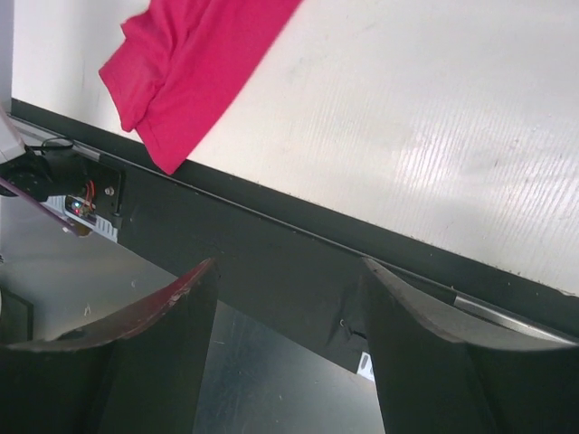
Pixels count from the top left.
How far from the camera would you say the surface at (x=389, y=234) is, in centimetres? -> 36.2
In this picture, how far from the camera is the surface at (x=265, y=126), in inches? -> 16.1
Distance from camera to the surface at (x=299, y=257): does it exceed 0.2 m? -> Yep.
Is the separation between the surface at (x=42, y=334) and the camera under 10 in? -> Nope.
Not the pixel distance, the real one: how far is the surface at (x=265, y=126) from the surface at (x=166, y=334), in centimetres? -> 35.0
